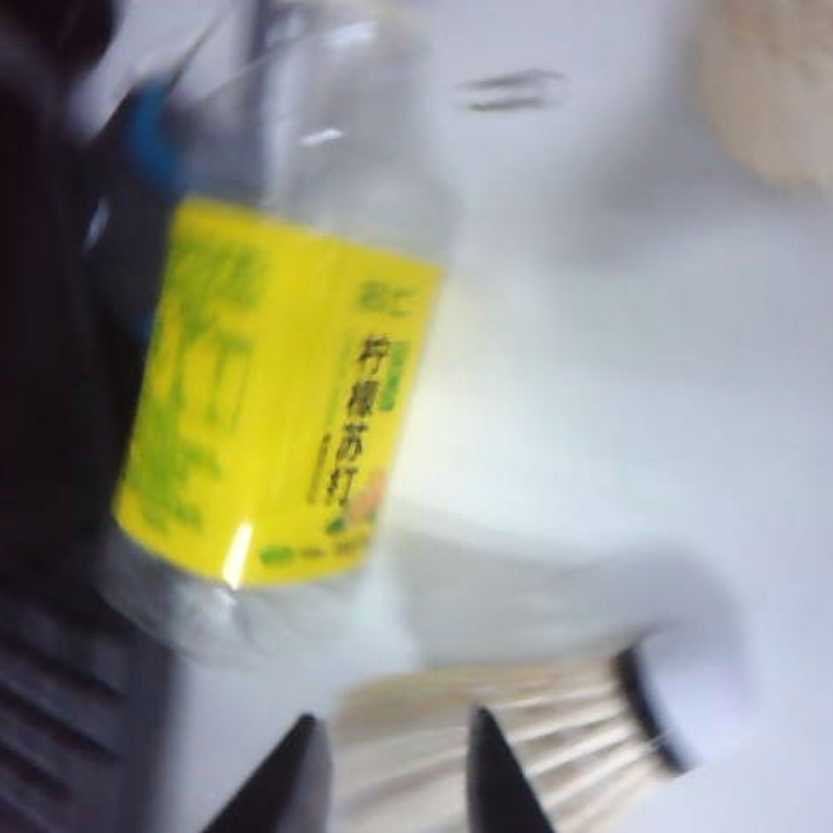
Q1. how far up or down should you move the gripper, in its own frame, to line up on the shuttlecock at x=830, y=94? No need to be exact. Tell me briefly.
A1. It's 59 mm up.

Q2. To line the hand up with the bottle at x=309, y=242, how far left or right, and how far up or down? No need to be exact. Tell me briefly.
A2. Translate 28 mm to the left and 30 mm up.

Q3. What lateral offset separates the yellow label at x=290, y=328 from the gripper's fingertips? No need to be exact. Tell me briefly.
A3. Something like 33 mm to the left.

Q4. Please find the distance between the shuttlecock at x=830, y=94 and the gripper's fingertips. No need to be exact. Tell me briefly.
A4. The fingertips are 150 mm from the shuttlecock at x=830, y=94.

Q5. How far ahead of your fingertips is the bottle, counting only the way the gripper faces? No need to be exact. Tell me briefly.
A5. 103 mm along the approach axis.

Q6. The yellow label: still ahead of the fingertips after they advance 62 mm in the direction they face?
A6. Yes.

